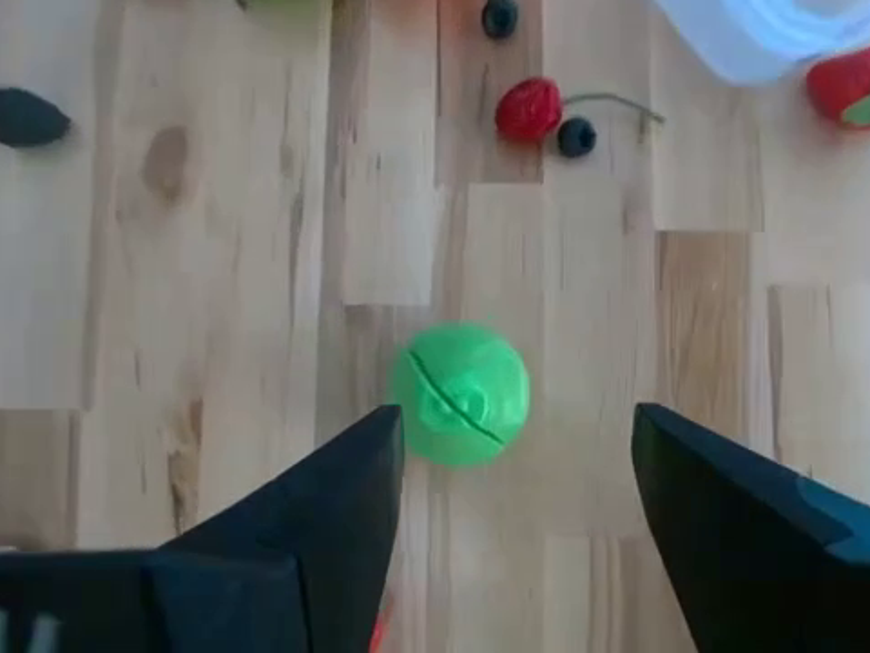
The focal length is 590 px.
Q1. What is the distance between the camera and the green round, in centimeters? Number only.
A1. 17.3

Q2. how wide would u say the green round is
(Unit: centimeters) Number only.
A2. 4.5

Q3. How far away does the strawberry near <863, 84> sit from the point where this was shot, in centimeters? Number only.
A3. 21.9

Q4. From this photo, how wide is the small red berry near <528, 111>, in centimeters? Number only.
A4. 2.4

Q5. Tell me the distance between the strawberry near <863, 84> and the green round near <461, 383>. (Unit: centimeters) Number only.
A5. 19.1

